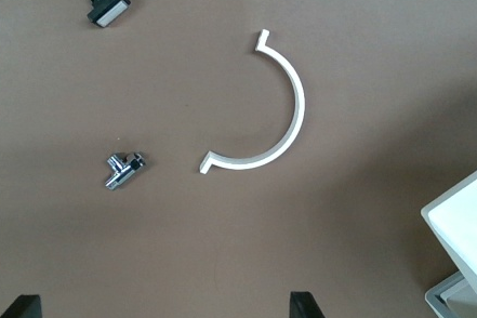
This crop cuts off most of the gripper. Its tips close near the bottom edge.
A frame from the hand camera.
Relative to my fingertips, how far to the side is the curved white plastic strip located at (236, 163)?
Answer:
right by 6.3 centimetres
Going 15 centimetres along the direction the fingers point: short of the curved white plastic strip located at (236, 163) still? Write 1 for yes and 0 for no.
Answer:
1
